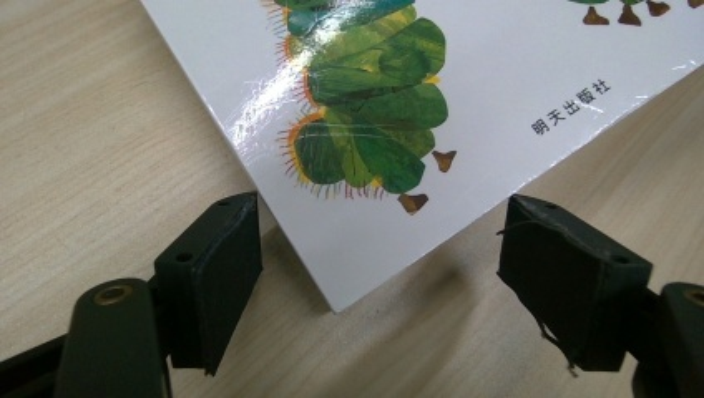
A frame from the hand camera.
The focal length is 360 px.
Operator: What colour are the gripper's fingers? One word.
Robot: Black
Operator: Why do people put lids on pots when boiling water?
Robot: A lid keeps the heat in, so the water boils sooner.
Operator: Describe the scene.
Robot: A glossy white book with a painted green caterpillar on its cover lies on a pale wood-grain surface. One corner of it points down between two black gripper fingers. Light reflects off the cover, and some Chinese characters are printed near one edge.
Operator: What's the range from the camera to pixel <22, 78>? Tell me briefly.
Robot: The camera is 11.5 cm from pixel <22, 78>.
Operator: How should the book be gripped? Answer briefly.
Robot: Gently, by its edges.
Operator: The book at <465, 75> is how far from the camera? Tell me briefly.
Robot: Looks like 10.4 cm.
